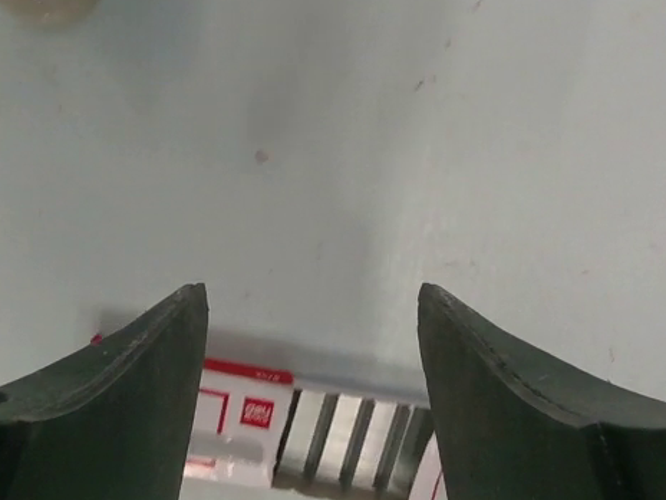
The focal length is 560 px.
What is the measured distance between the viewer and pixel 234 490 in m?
0.197

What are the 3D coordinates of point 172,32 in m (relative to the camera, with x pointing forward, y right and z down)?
(0.170, -0.050, -0.067)

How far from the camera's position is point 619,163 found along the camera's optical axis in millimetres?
188

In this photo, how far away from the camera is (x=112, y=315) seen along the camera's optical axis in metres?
0.183

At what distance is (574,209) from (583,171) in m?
0.013

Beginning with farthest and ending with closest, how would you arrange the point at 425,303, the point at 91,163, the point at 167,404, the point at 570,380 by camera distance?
1. the point at 91,163
2. the point at 425,303
3. the point at 167,404
4. the point at 570,380

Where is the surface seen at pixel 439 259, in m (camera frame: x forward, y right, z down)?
(0.189, 0.036, 0.003)

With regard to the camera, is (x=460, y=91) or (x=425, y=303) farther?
(x=460, y=91)

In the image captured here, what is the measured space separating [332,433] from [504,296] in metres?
0.074

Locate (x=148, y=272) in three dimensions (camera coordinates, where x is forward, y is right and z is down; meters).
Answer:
(0.182, -0.060, 0.007)

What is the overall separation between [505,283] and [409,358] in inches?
1.63

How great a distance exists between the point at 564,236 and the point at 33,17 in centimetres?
18.4

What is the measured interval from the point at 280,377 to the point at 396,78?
10.4 cm

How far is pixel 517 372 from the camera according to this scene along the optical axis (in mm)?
89

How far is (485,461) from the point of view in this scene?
9.0 cm

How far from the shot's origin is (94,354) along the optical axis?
9.6 centimetres

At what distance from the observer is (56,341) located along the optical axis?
18.3 cm

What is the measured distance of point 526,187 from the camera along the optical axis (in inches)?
7.36

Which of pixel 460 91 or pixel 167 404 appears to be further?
pixel 460 91

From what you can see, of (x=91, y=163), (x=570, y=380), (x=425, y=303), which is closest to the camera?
(x=570, y=380)

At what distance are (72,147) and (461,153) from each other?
0.124m

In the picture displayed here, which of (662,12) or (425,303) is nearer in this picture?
(425,303)

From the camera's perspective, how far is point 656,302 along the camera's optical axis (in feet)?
0.650
